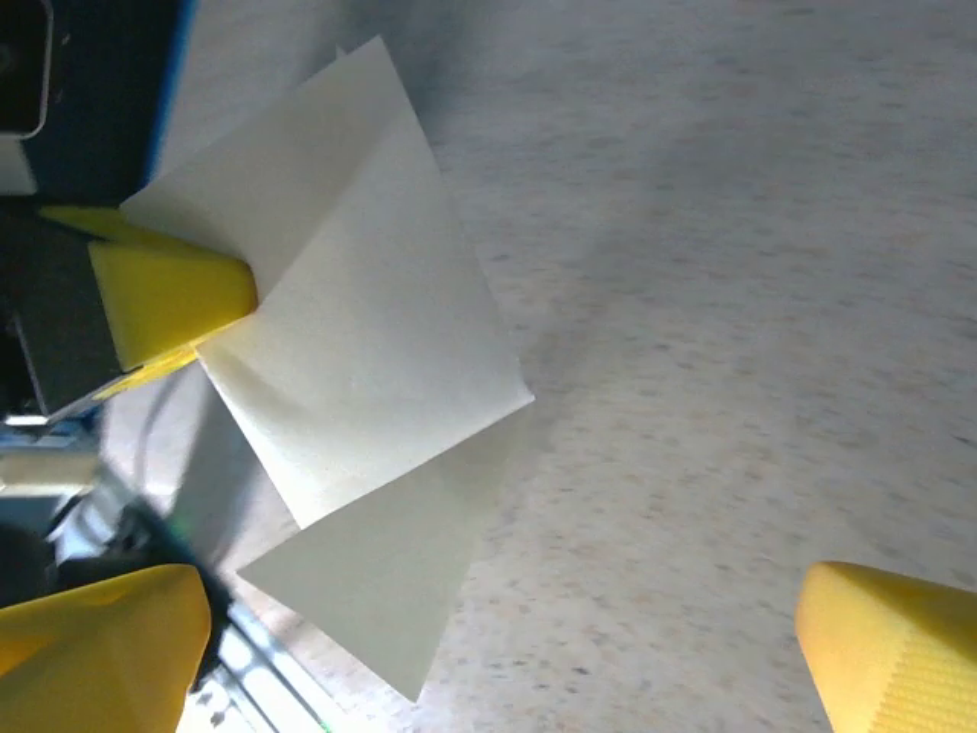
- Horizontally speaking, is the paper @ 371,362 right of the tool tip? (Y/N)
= N
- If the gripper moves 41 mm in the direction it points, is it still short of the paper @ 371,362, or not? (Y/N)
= Y
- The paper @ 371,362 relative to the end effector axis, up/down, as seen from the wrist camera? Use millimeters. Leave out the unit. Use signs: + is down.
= -3
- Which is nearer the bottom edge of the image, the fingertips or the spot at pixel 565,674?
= the spot at pixel 565,674
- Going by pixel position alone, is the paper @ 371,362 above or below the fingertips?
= above
